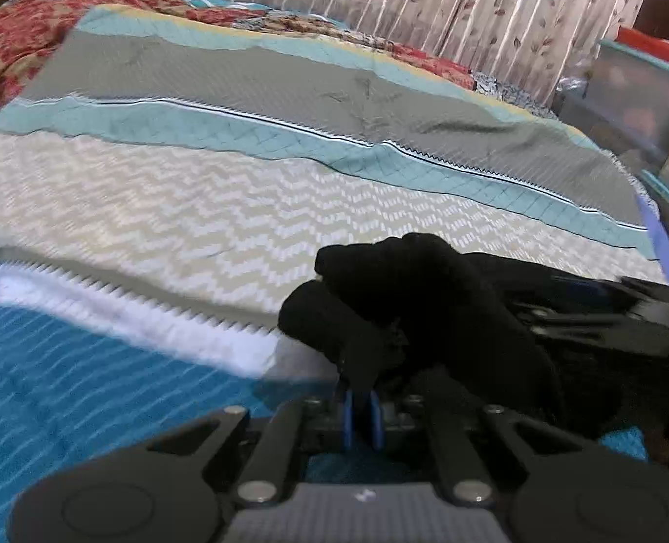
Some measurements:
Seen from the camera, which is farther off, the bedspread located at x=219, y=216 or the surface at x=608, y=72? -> That's the surface at x=608, y=72.
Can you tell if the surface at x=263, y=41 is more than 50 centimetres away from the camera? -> yes
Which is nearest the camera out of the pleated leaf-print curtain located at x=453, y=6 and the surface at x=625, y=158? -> The surface at x=625, y=158, by the look of it.
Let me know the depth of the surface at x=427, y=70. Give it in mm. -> About 726 millimetres from the camera.
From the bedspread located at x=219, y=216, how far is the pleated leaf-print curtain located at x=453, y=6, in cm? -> Straight line: 118 centimetres.
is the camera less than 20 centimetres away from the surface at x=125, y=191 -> no
